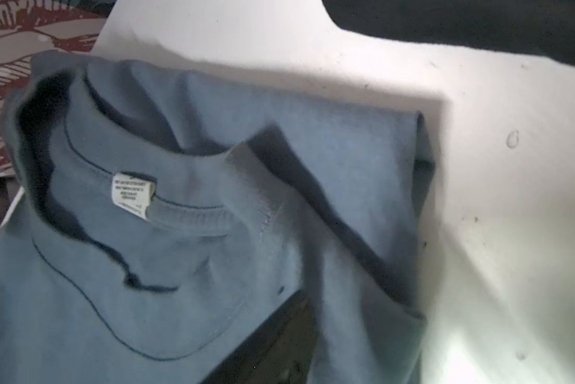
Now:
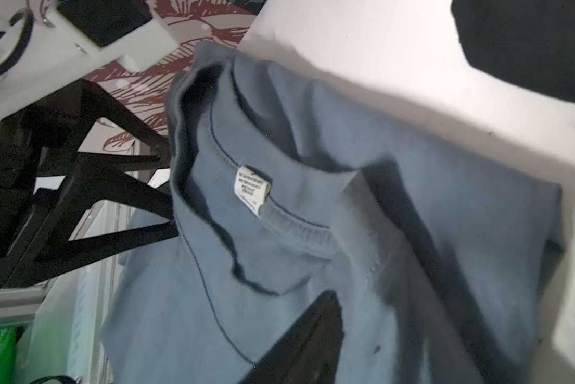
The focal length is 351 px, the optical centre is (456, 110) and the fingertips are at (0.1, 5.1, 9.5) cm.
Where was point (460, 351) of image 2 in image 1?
[359, 270]
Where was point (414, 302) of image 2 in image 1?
[310, 241]
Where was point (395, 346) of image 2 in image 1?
[298, 281]
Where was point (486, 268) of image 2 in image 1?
[369, 194]
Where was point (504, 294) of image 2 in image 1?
[387, 211]
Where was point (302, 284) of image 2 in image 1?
[203, 265]
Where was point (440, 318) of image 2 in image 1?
[338, 249]
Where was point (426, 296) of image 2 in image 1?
[322, 233]
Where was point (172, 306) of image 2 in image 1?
[57, 344]
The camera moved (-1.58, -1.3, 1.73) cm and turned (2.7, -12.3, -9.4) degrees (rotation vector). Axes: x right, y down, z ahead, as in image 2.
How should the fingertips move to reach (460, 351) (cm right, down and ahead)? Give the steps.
Match in image 1: (359, 270)
Lens distortion: small
Without the rotation = (359, 270) rotated by (-2.7, 12.3, 9.4) degrees = (410, 271)
Shift in y = 271 - 351 = -80 px
Pixels from centre = 271 - 110 = 161 px
Depth = (focal length × move down - pixels from centre × move ahead) / shift = (351 × (-1.3) - 161 × 1.73) / (-80) = (-456.3 - 278.53) / (-80) = -734.83 / (-80) = 9.2 cm
Right of the camera ≈ 0.1 cm
Down from the camera ≈ 5.9 cm
From the fingertips = (right, down, depth) - fingertips = (0.1, 5.9, 9.2) - (0.1, 5.1, 9.5) = (0.0, 0.8, -0.3) cm
Would closing now pinch that exact spot? yes
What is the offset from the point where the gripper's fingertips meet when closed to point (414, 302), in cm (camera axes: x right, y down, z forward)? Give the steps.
Match in image 1: (310, 241)
Lens distortion: small
Without the rotation = (310, 241) rotated by (-2.7, 12.3, 9.4) degrees = (371, 232)
Shift in y = 232 - 302 = -70 px
Pixels from centre = 232 - 110 = 122 px
Depth = (focal length × move down - pixels from centre × move ahead) / shift = (351 × (-1.3) - 122 × 1.73) / (-70) = (-456.3 - 211.06) / (-70) = -667.36 / (-70) = 9.5 cm
Right of the camera ≈ -1.1 cm
Down from the camera ≈ 4.9 cm
From the fingertips = (right, down, depth) - fingertips = (-1.1, 4.9, 9.5) - (0.1, 5.1, 9.5) = (-1.2, -0.2, 0.0) cm
Would closing now pinch that exact spot? yes
